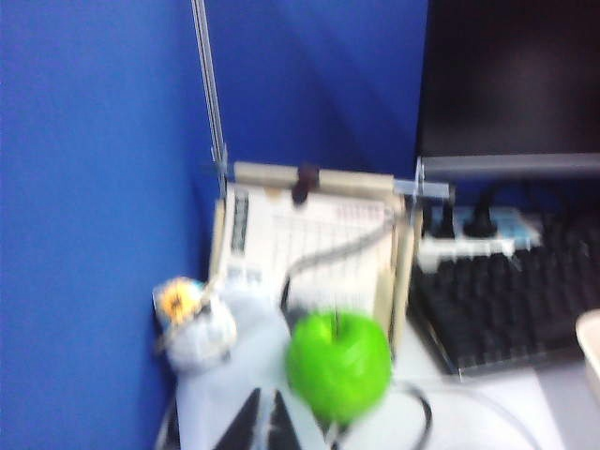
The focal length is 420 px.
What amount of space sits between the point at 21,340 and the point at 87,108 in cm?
13.6

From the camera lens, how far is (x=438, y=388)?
36.5 centimetres

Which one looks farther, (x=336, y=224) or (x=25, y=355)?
(x=336, y=224)

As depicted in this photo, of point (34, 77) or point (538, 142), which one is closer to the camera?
point (34, 77)

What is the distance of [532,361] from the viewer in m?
0.367

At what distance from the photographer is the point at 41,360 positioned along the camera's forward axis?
0.670ft

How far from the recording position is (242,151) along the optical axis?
23.08 inches

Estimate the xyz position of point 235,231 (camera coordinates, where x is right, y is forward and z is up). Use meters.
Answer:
(-0.073, 0.432, -0.005)

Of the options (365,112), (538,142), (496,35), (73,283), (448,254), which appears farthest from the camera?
(365,112)

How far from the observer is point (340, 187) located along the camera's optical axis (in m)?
0.393

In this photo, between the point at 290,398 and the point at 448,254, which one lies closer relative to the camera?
the point at 290,398

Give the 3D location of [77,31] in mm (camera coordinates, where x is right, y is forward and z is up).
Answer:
(-133, 246, 112)

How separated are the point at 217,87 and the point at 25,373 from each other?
16.81 inches

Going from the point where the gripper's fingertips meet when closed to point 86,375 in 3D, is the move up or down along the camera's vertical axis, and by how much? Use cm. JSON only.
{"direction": "down", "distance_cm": 4.7}

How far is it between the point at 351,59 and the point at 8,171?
42.4cm

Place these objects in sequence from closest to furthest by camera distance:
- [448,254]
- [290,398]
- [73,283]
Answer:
[73,283] < [290,398] < [448,254]

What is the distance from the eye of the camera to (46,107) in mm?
215

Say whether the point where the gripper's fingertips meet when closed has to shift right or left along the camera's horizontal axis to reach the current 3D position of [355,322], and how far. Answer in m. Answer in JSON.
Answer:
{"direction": "right", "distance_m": 0.046}

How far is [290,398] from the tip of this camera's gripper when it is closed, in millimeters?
233

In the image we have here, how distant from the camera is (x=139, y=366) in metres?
0.310

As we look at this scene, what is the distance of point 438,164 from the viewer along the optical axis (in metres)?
0.427

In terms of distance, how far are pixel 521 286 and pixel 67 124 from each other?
1.332 feet

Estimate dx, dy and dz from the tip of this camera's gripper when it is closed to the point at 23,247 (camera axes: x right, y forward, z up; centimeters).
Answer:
(-12.0, 10.0, 2.8)

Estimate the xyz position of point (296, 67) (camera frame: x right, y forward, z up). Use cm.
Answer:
(-1.4, 53.0, 19.7)

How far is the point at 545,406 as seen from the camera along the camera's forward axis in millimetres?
347

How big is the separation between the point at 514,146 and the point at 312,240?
0.218 metres

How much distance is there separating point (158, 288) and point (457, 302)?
0.272 meters
